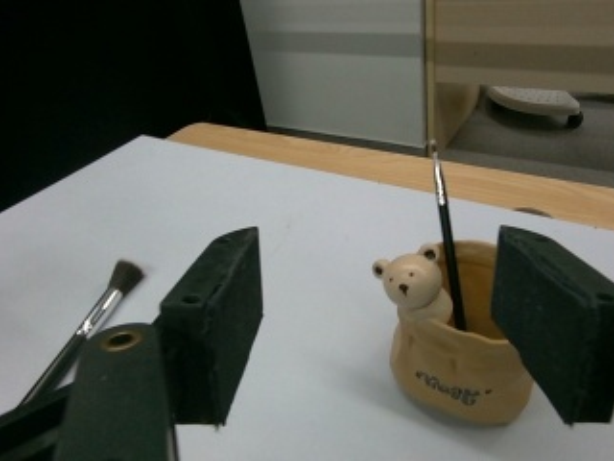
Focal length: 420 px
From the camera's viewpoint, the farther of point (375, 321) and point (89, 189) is point (89, 189).
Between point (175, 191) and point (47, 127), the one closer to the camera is point (175, 191).
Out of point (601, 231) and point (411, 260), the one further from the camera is point (601, 231).
